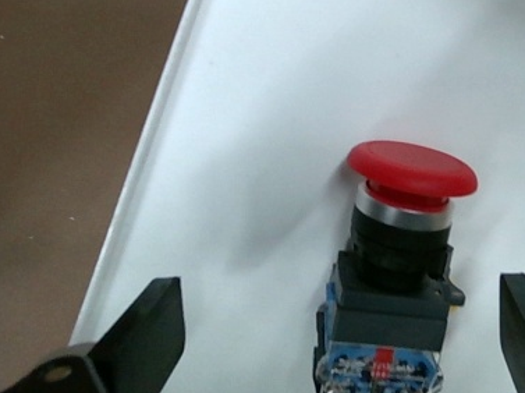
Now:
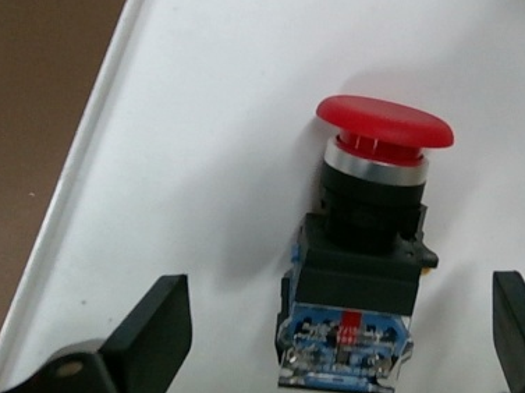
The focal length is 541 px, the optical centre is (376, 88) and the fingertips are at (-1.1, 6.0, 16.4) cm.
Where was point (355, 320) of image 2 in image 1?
[388, 357]
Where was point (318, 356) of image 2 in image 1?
[354, 390]
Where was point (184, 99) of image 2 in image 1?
[222, 146]
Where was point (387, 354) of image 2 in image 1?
[419, 387]
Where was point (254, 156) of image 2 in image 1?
[288, 198]
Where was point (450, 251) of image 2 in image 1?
[476, 283]
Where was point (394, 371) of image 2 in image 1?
out of view
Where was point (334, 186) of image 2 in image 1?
[365, 231]
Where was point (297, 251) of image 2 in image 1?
[331, 290]
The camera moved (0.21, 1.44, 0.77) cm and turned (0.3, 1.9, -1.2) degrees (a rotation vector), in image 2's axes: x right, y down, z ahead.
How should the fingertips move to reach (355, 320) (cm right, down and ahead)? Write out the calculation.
In image 1: (388, 357)
Lens distortion: small
Corrected for the turn = (388, 357) rotated by (-0.3, -1.9, 1.2) degrees = (364, 361)
Shift in y = 361 - 320 = 41 px
Pixels from centre = 361 - 88 = 273 px
Depth = (focal length * move down - pixels from centre * move ahead) / shift = (541 * 1.44 - 273 * 0.77) / 41 = (779.04 - 210.21) / 41 = 568.83 / 41 = 13.9 cm
Right of the camera = (x - centre x) * depth / focal length = (355 - 376) * 13.9 / 541 = -0.5 cm
Down from the camera = (y - centre y) * depth / focal length = (320 - 88) * 13.9 / 541 = 6.0 cm
From the fingertips = (right, down, depth) - fingertips = (-0.5, 6.0, 13.9) - (-1.1, 6.0, 16.4) = (0.6, 0.0, -2.5) cm
Between the fingers? yes
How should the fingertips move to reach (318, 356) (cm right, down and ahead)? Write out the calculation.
In image 1: (354, 390)
Lens distortion: small
Corrected for the turn = (354, 390) rotated by (-0.3, -1.9, 1.2) degrees = (330, 394)
Shift in y = 394 - 356 = 38 px
Pixels from centre = 394 - 88 = 306 px
Depth = (focal length * move down - pixels from centre * move ahead) / shift = (541 * 1.44 - 306 * 0.77) / 38 = (779.04 - 235.62) / 38 = 543.42 / 38 = 14.3 cm
Right of the camera = (x - centre x) * depth / focal length = (318 - 376) * 14.3 / 541 = -1.5 cm
Down from the camera = (y - centre y) * depth / focal length = (356 - 88) * 14.3 / 541 = 7.1 cm
From the fingertips = (right, down, depth) - fingertips = (-1.5, 7.1, 14.3) - (-1.1, 6.0, 16.4) = (-0.4, 1.1, -2.1) cm
Between the fingers? yes
